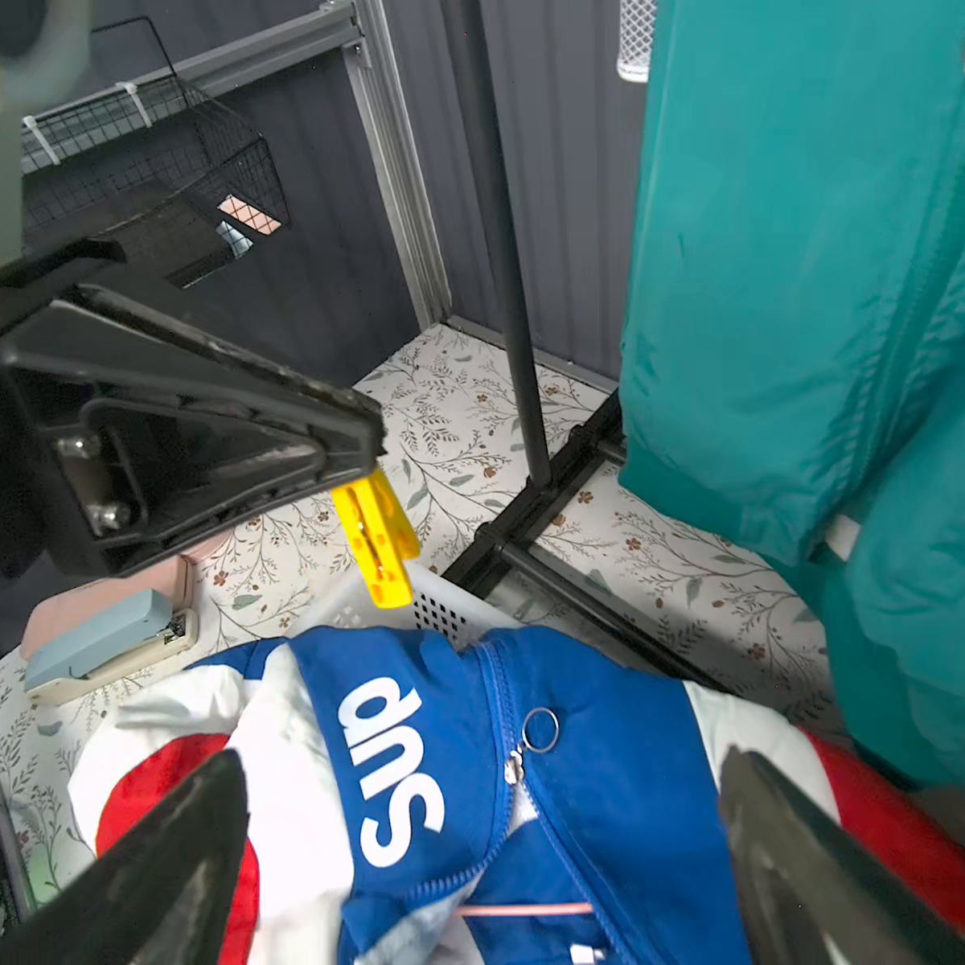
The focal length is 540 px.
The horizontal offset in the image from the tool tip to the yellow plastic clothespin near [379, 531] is 3.4 cm left.
